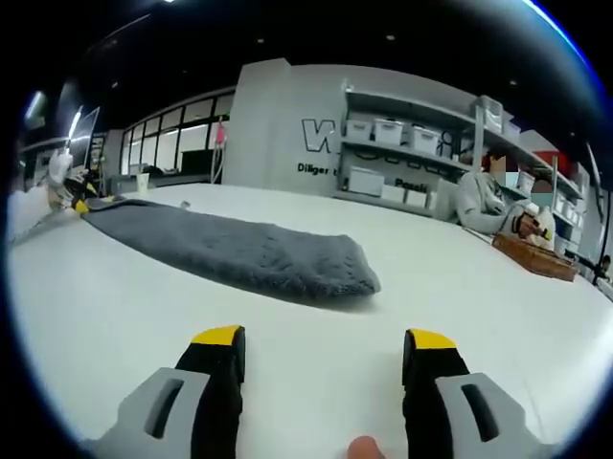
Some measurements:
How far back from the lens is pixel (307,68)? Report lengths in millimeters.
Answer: 2156 millimeters.
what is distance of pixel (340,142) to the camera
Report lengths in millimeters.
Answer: 1878 millimeters.
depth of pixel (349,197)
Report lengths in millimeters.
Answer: 2094 millimeters.
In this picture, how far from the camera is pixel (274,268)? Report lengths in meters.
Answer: 0.195 meters.
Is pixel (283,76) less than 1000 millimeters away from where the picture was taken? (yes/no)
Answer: No.
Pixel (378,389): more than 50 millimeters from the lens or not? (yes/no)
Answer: Yes.
